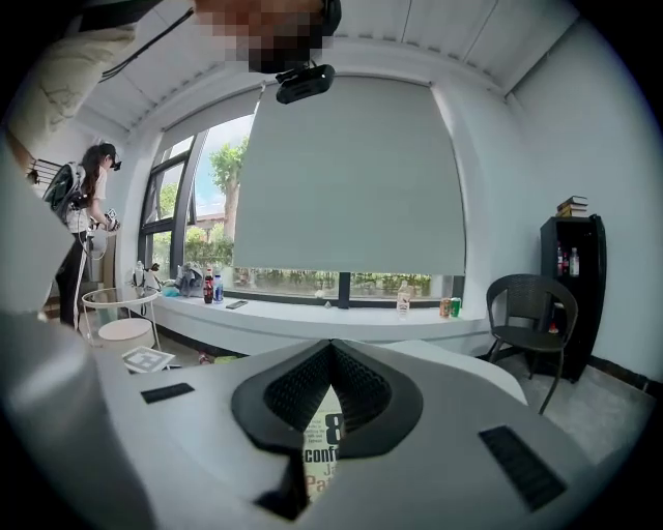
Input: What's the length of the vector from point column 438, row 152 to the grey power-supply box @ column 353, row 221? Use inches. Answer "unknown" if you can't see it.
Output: unknown
